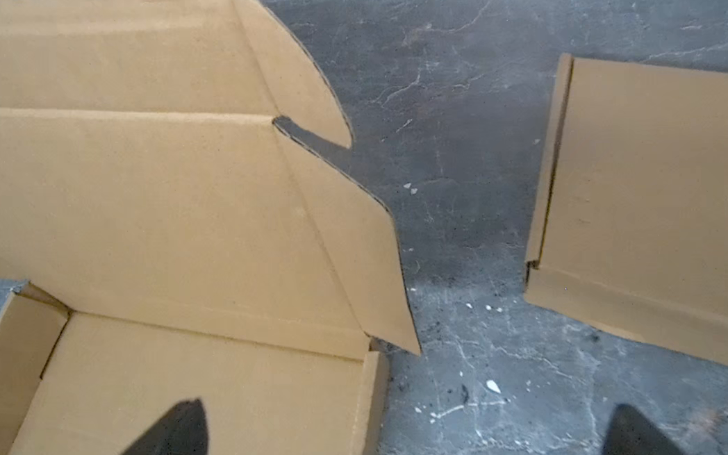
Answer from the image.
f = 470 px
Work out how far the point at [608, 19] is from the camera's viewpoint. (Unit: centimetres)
about 38.3 centimetres
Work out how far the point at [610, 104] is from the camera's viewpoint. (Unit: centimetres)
about 30.0 centimetres
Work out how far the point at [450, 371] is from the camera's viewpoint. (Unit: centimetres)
about 32.2 centimetres
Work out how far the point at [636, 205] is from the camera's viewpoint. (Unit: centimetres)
about 27.2 centimetres
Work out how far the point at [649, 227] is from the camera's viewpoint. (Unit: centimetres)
about 26.5 centimetres
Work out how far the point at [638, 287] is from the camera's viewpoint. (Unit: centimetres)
about 25.6 centimetres
